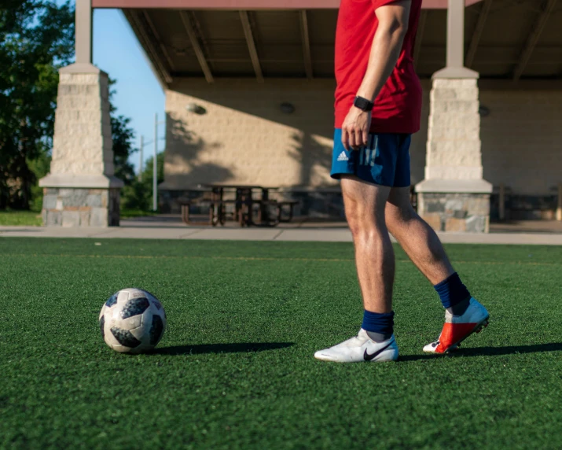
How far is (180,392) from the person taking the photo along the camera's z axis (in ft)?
7.54

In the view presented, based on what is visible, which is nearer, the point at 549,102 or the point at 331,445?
the point at 331,445

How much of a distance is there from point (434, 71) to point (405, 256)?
11500 mm

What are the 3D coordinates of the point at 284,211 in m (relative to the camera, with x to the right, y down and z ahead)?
(0.11, -0.38, 19.09)

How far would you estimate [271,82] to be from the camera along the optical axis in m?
19.0

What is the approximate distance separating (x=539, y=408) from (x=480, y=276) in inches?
156

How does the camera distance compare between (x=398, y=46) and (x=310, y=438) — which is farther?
(x=398, y=46)

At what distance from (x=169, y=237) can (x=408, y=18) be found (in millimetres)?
7822

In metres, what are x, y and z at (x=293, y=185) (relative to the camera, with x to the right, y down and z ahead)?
(0.35, -1.09, 19.05)

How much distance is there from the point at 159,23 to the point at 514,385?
50.2 ft

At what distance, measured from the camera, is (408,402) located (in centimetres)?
223

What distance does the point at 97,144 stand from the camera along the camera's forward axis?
11.8 metres

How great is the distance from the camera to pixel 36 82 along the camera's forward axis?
71.2ft

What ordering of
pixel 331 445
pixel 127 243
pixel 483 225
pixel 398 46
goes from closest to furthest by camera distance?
pixel 331 445 → pixel 398 46 → pixel 127 243 → pixel 483 225

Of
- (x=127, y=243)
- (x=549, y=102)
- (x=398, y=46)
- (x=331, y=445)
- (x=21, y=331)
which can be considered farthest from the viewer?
(x=549, y=102)

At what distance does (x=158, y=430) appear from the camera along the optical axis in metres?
1.92

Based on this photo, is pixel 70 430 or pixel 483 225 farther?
pixel 483 225

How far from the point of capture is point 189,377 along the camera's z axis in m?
2.49

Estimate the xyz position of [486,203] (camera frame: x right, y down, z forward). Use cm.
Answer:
(345, -36, 1161)

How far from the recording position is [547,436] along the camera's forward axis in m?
1.94

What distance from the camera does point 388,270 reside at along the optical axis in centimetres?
279

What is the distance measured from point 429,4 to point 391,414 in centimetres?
1064

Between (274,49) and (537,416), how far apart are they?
53.1 ft
